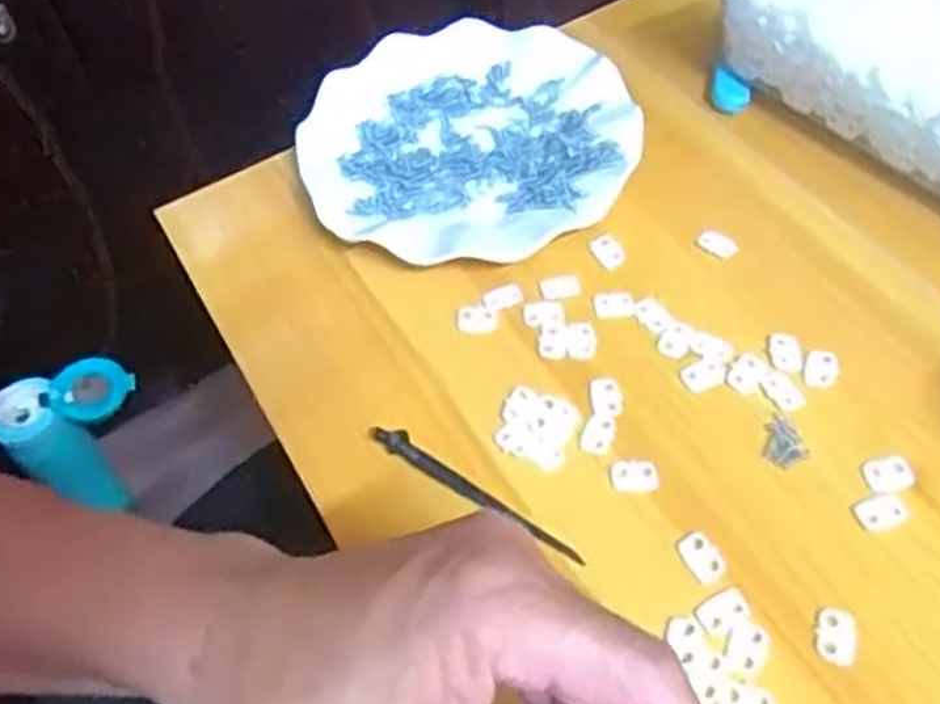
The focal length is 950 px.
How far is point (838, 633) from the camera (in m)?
0.350
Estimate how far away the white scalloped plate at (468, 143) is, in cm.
53.2
